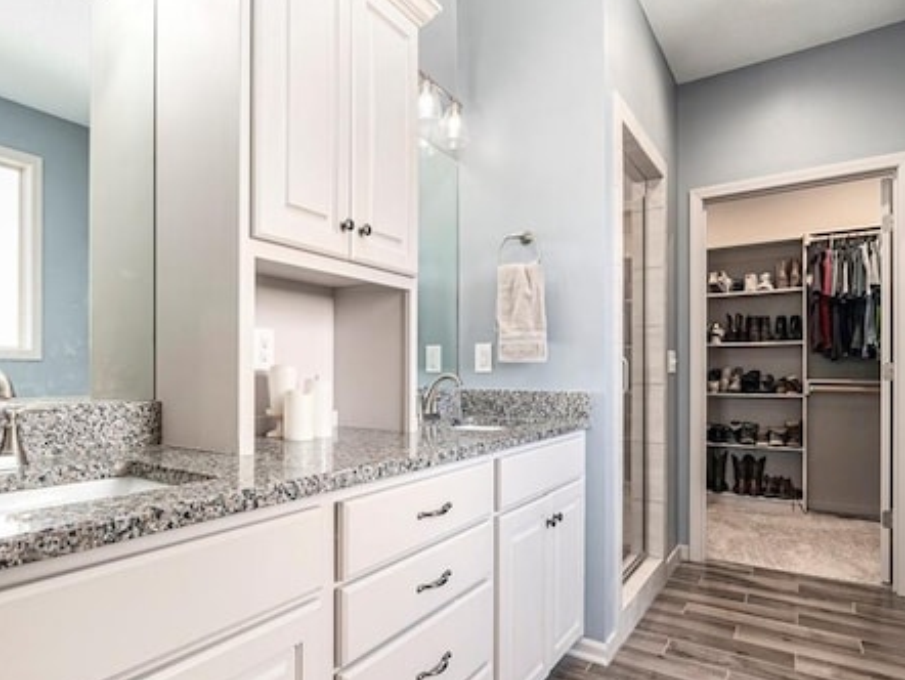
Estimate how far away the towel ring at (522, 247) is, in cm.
238.2
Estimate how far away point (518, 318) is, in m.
2.30
